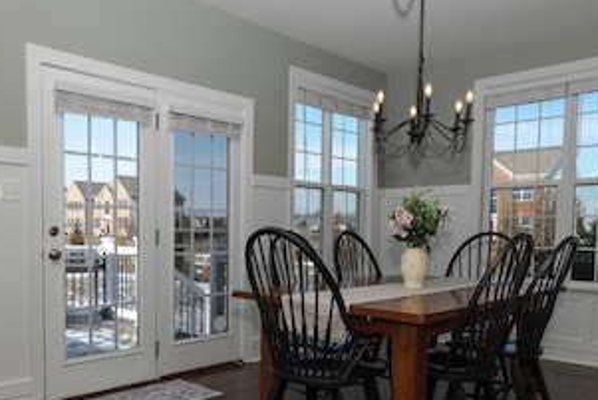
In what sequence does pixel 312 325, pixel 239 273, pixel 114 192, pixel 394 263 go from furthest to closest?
pixel 394 263, pixel 239 273, pixel 114 192, pixel 312 325

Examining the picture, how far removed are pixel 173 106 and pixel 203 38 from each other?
612 mm

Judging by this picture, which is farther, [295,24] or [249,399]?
[295,24]

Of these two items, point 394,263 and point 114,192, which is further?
point 394,263

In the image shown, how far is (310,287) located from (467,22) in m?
2.51

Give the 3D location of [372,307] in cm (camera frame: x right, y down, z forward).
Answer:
(32, 48, 244)

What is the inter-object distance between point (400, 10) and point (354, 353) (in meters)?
2.91

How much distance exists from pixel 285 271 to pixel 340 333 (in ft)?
1.31

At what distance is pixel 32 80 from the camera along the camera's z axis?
126 inches

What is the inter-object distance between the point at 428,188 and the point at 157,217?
288cm

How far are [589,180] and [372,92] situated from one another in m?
2.16

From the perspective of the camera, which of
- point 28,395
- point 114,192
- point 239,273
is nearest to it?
point 28,395

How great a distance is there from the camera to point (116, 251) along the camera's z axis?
142 inches

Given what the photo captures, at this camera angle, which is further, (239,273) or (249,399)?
(239,273)

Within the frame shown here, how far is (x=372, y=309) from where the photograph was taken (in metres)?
2.42

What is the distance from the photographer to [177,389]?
11.8 feet

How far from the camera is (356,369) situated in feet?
8.36

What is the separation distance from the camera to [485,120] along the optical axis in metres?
5.40

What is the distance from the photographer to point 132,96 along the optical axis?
146 inches

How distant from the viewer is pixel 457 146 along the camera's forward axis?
5.48 meters

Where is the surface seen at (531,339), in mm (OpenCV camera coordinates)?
(1307, 803, 3198)

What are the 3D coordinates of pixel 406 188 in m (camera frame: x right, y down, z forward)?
(1.07, -0.09, 5.81)

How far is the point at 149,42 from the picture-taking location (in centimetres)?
385
